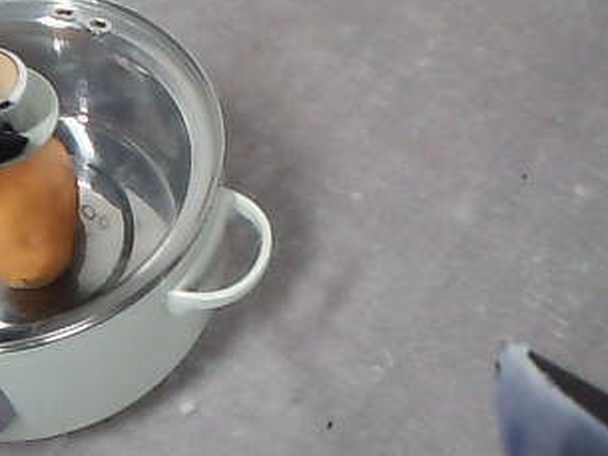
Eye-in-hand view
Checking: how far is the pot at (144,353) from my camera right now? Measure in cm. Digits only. 47.0
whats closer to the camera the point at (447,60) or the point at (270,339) point at (270,339)
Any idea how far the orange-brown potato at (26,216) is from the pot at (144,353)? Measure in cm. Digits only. 9.9
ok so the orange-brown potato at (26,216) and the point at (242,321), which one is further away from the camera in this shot point at (242,321)
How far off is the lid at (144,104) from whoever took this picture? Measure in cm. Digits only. 51.5
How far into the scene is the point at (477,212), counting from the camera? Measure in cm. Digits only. 64.0
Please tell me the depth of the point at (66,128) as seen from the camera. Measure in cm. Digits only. 53.4
